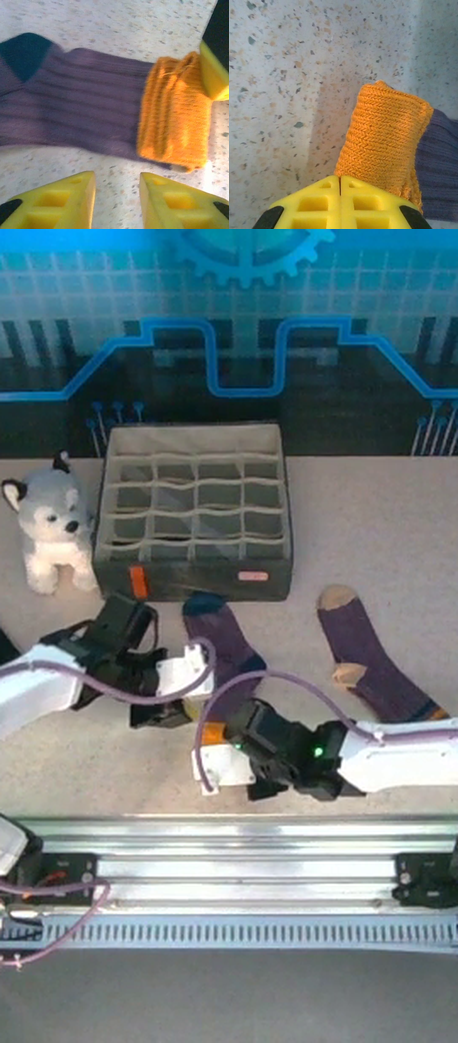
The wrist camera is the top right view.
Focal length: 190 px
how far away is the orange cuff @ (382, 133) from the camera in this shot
9.1 cm

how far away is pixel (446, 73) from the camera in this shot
16.1 cm

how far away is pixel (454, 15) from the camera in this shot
16.4 cm

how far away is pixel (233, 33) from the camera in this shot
8.5 cm

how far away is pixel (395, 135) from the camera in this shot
9.2 cm

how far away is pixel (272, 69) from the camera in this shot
9.4 cm

